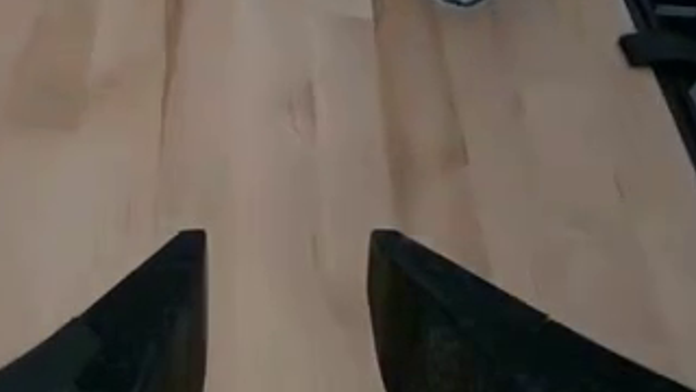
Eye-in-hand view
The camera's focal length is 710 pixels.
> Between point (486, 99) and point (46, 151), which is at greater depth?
point (486, 99)
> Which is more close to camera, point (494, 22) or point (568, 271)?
point (568, 271)
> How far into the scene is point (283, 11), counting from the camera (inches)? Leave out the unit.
18.5
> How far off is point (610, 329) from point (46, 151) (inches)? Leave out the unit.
12.7
